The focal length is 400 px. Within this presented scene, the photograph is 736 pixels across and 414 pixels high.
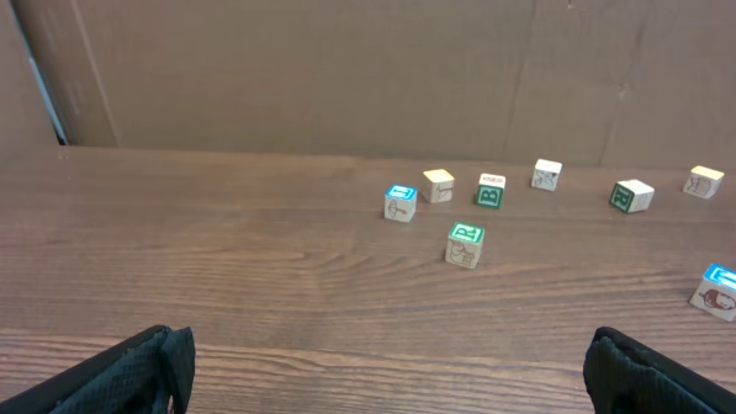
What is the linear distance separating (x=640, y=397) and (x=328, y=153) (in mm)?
602

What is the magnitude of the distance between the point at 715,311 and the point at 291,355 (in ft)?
1.170

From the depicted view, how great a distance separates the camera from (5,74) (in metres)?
0.608

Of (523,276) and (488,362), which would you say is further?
(523,276)

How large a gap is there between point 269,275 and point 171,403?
0.288 meters

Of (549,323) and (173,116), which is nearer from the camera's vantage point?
(549,323)

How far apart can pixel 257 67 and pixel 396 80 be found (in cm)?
20.9

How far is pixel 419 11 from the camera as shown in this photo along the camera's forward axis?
53.2 centimetres

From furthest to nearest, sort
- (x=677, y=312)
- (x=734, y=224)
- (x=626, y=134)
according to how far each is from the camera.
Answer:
1. (x=626, y=134)
2. (x=734, y=224)
3. (x=677, y=312)

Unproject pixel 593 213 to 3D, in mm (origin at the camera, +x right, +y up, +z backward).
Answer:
(275, -8, -482)

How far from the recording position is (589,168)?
1.968 feet

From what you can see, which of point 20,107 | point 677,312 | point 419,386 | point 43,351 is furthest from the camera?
point 20,107

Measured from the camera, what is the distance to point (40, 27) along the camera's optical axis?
24.63 inches

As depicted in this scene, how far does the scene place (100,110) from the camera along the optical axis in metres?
0.680

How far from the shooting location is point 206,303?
34.3 centimetres

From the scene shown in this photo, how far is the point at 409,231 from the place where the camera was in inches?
17.51

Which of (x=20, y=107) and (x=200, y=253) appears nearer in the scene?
(x=200, y=253)

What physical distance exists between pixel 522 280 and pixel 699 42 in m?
0.432

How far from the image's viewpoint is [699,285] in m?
0.339

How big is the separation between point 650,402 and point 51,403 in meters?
0.101

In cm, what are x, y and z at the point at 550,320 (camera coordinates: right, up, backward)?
(15.1, -9.5, -32.9)

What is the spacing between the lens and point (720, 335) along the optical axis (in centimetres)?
31.7

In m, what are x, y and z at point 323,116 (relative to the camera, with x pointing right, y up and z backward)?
(-0.069, 0.140, -0.623)
